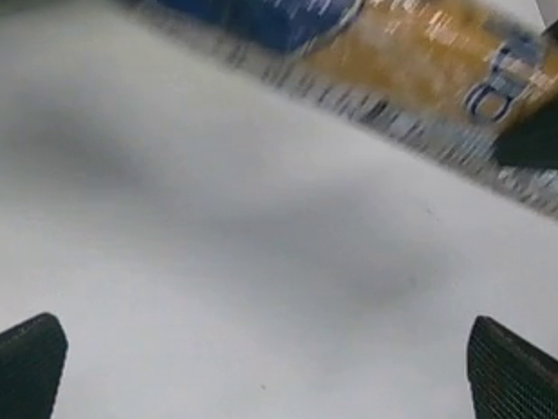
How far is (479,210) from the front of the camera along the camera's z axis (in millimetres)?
640

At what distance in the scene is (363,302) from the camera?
1.641ft

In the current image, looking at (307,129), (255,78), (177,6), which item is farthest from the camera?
(307,129)

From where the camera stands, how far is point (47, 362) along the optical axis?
14.2 centimetres

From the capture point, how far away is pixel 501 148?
24.4cm

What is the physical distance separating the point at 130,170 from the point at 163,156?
0.025m

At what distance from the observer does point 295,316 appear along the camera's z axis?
1.490 feet

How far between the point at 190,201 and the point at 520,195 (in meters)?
0.216

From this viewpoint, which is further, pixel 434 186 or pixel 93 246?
pixel 434 186

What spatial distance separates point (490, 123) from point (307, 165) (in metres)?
0.271

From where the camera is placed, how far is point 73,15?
16.19 inches

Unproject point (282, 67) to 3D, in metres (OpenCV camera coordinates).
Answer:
(0.001, -0.044, 0.226)

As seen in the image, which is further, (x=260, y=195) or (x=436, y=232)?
(x=436, y=232)

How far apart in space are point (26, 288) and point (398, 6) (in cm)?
22.5

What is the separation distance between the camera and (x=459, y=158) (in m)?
0.253

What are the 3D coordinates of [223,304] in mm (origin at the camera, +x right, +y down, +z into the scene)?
(-33, 56, 419)

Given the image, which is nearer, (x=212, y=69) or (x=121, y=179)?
(x=121, y=179)

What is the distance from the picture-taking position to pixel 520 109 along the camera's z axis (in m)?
0.238

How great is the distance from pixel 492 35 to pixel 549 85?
0.089ft

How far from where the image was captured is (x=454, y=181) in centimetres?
62.7

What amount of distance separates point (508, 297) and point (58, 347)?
0.548 metres

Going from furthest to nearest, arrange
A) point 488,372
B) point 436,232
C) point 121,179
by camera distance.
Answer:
point 436,232 > point 121,179 > point 488,372

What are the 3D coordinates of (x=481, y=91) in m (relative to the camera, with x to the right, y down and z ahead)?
(0.066, -0.039, 0.233)
